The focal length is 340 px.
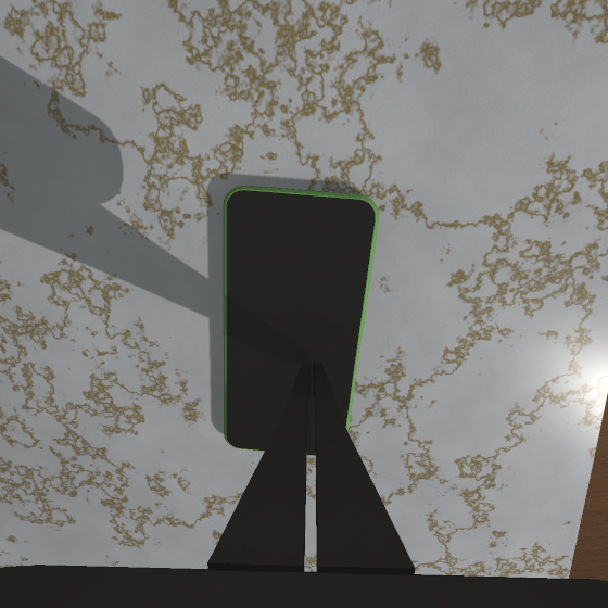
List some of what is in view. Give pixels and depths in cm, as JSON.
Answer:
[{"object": "phone", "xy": [291, 302], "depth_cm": 17.3}]

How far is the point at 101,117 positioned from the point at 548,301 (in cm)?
23.3

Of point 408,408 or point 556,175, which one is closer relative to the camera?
point 556,175

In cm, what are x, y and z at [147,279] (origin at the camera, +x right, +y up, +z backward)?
(-8.2, 1.3, -18.0)

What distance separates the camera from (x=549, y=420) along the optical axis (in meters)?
0.199

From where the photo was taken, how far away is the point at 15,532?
24.9 cm

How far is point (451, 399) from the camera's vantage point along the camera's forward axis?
197 mm

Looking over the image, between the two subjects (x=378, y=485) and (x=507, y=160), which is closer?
(x=507, y=160)

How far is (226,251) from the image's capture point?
0.543 feet

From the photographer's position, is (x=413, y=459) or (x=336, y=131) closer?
(x=336, y=131)

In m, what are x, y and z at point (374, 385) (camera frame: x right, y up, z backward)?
(0.040, -0.047, -0.196)

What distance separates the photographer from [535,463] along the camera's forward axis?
21.0 cm

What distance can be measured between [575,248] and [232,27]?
185 mm

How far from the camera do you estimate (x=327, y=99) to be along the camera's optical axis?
150 millimetres

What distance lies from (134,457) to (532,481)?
0.252 metres

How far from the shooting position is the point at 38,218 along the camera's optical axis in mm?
172

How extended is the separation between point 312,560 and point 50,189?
0.930 feet

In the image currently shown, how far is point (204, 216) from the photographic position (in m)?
0.168
